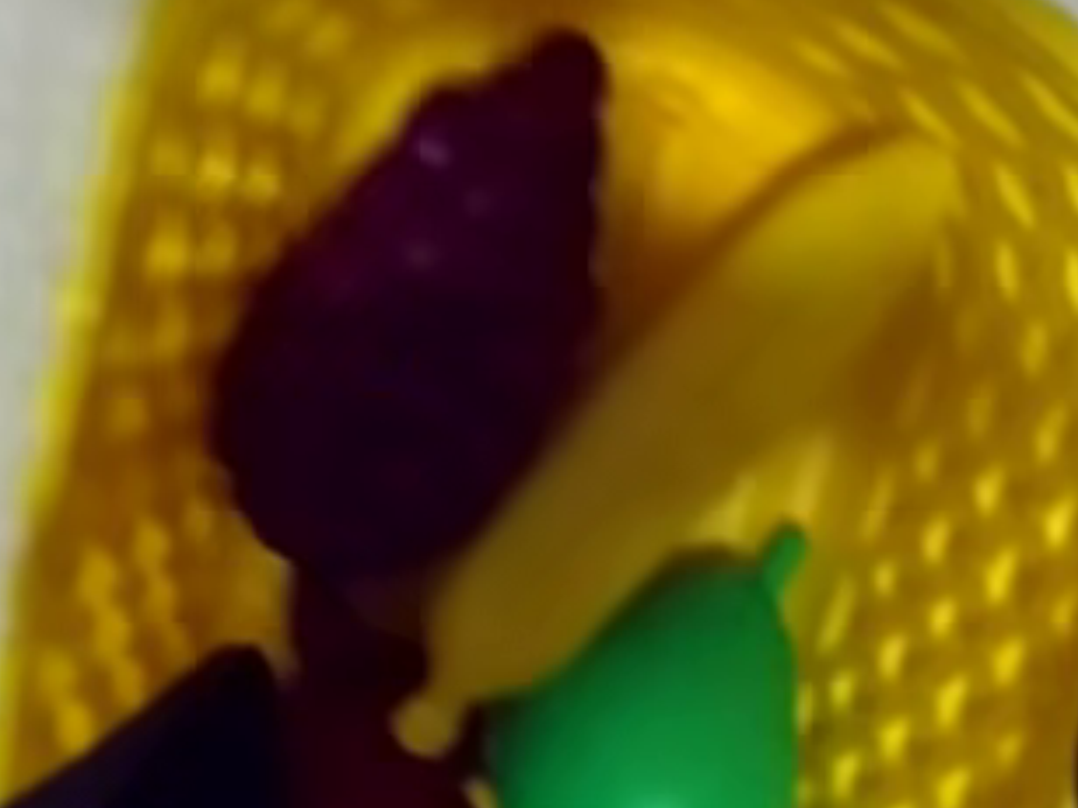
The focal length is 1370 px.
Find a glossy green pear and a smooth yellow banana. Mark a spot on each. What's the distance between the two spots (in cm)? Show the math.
Glossy green pear: at (656, 753), depth ≈ 25.2 cm
Smooth yellow banana: at (698, 397), depth ≈ 26.3 cm
Offset across the image ≈ 6.8 cm
Depth offset = 26.3 - 25.2 = 1.1 cm
Total distance = √(offset across the image² + depth offset²) = √(6.8² + 1.1²) = 6.9 cm
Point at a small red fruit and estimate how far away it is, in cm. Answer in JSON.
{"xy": [362, 753], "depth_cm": 24.9}
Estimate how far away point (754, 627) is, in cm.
27.4
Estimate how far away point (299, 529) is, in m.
0.228
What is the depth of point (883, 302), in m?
0.274
